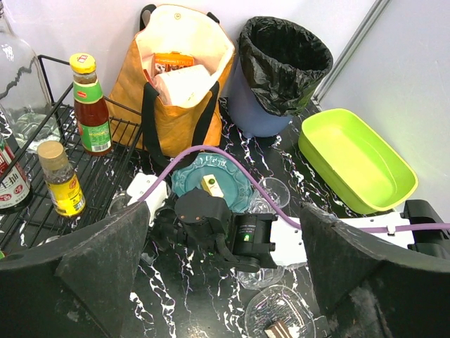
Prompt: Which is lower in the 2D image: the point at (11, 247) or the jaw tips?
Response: the point at (11, 247)

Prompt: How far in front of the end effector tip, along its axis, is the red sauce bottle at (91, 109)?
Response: ~27.1 cm

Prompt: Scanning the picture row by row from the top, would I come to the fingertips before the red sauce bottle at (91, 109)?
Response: no

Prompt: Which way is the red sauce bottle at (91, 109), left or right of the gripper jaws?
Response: left

